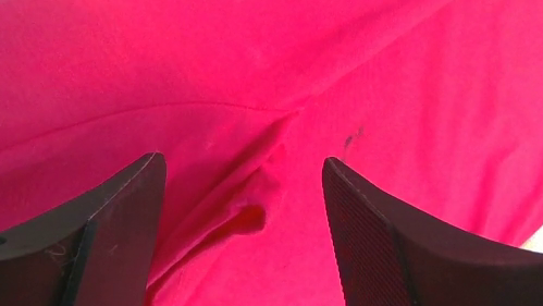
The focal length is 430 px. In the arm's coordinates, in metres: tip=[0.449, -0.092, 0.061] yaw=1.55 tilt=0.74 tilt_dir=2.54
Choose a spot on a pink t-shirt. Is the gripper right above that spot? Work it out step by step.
Pink t-shirt: at (391, 16)
Where the gripper would land: (197, 130)
Error right in the image ≈ 0.105 m
Error up in the image ≈ 0.046 m
Image right, in the arm's axes = (cos(yaw), sin(yaw)) = (cos(1.55), sin(1.55)) = (0.021, 1.000)
Image up, in the arm's axes = (-sin(yaw), cos(yaw)) = (-1.000, 0.021)
Move = error right * image right + error up * image up = 0.105 * (0.021, 1.000) + 0.046 * (-1.000, 0.021) = (-0.044, 0.106) m
New position = tip + move = (0.449, -0.092) + (-0.044, 0.106) = (0.405, 0.014) m
Distance to move = sqrt((-0.044)^2 + 0.106^2) = 0.115 m
Lined up (within 0.02 m)? 0.115 >= 0.02, so no
